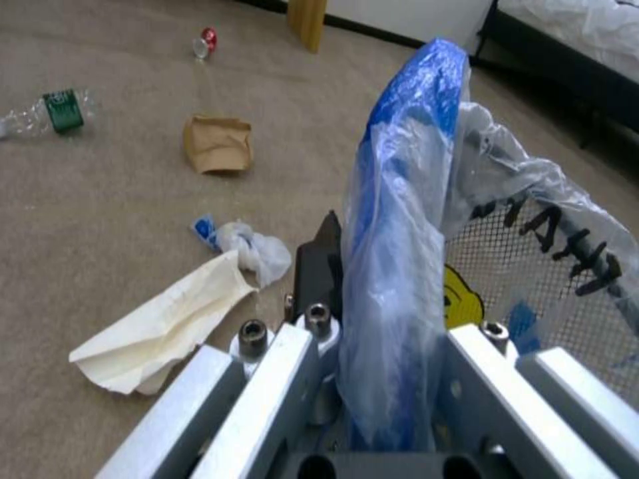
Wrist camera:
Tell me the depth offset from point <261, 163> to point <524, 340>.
-63.7 centimetres.

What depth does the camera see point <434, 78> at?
10.6 centimetres.

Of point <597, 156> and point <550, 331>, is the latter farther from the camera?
No.

